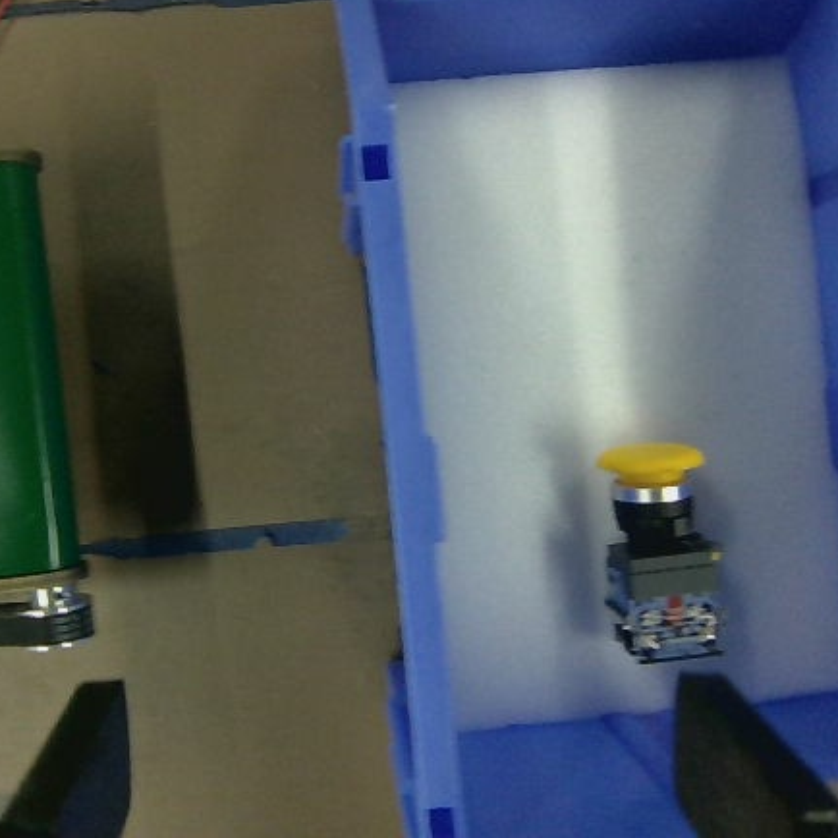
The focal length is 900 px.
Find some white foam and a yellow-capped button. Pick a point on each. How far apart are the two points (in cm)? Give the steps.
White foam: pixel (611, 263), depth ≈ 36.3 cm
Yellow-capped button: pixel (649, 462), depth ≈ 33.1 cm
Gap across the image ≈ 7.7 cm
Depth gap = 36.3 - 33.1 = 3.2 cm
Total distance = √(gap across the image² + depth gap²) = √(7.7² + 3.2²) = 8.3 cm
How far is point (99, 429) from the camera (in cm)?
39.4
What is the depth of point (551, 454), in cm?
36.2
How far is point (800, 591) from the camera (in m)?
0.360
